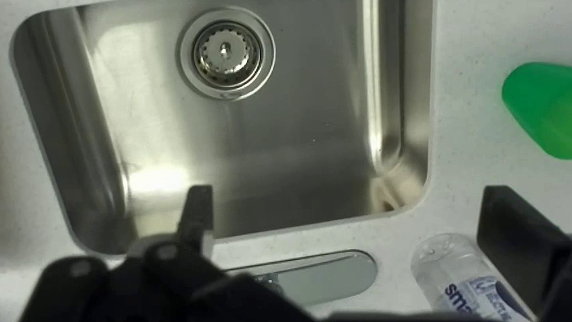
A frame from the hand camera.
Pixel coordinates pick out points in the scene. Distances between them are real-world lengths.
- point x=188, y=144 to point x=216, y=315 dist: 22 in
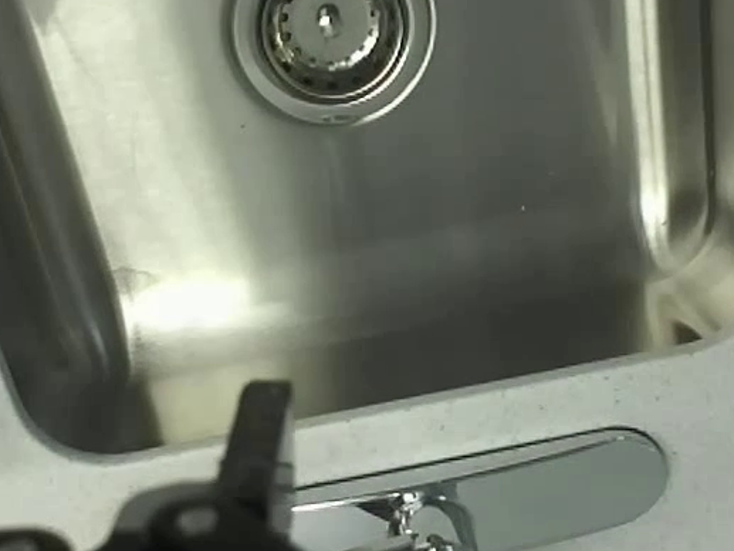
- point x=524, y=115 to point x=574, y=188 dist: 2 in
